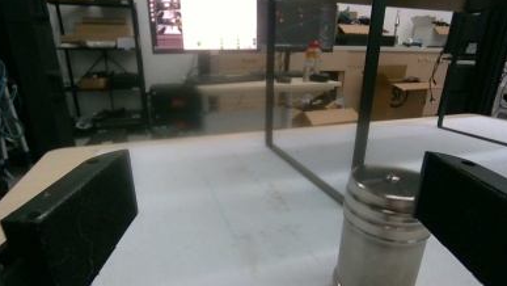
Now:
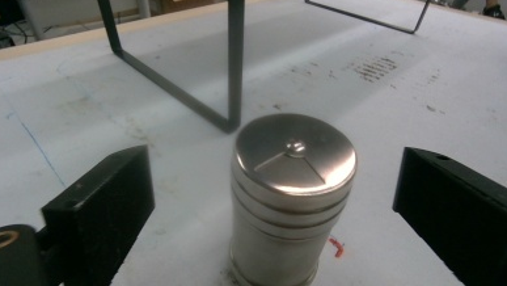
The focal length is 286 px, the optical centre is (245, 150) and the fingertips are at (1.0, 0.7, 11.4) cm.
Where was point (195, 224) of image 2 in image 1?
[308, 257]
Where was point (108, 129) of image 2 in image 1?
[254, 187]
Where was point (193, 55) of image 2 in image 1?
[324, 153]
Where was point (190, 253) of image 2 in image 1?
[301, 274]
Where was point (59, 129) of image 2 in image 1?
[224, 181]
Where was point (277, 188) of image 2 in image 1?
[376, 192]
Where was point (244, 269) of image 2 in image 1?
[345, 283]
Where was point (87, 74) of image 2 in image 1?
[246, 154]
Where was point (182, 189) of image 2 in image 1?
[302, 233]
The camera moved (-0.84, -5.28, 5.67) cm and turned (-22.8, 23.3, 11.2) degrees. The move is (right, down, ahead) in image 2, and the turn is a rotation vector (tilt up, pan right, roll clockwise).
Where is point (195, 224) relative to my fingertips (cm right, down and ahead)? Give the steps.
Same point in image 1: (308, 257)
Lens distortion: small
Corrected for the turn = (308, 257) rotated by (22.8, -23.3, -11.2) degrees = (196, 135)
Parallax in y = 135 - 224 = -89 px
Pixels from centre = 135 - 150 = -15 px
Depth = (focal length * move down - pixels from centre * move ahead) / parallax = (286 * (-5.28) - (-15) * 5.67) / (-89) = (-1510.08 - (-85.05)) / (-89) = -1425.03 / (-89) = 16.0 cm
Right of the camera = (x - centre x) * depth / focal length = (195 - 245) * 16.0 / 286 = -2.8 cm
Down from the camera = (y - centre y) * depth / focal length = (224 - 150) * 16.0 / 286 = 4.1 cm
From the fingertips = (right, down, depth) - fingertips = (-2.8, 4.1, 16.0) - (1.0, 0.7, 11.4) = (-3.8, 3.4, 4.6) cm
Would closing now pinch that exact spot? no
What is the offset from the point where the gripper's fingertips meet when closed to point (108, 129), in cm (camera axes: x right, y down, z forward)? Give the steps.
Same point in image 1: (254, 187)
Lens distortion: small
Corrected for the turn = (254, 187) rotated by (22.8, -23.3, -11.2) degrees = (126, 78)
Parallax in y = 78 - 129 = -51 px
Pixels from centre = 78 - 150 = -72 px
Depth = (focal length * move down - pixels from centre * move ahead) / parallax = (286 * (-5.28) - (-72) * 5.67) / (-51) = (-1510.08 - (-408.24)) / (-51) = -1101.84 / (-51) = 21.6 cm
Right of the camera ~ -10.5 cm
Down from the camera ~ -1.6 cm
From the fingertips = (right, down, depth) - fingertips = (-10.5, -1.6, 21.6) - (1.0, 0.7, 11.4) = (-11.5, -2.3, 10.2) cm
Would closing now pinch that exact spot? no
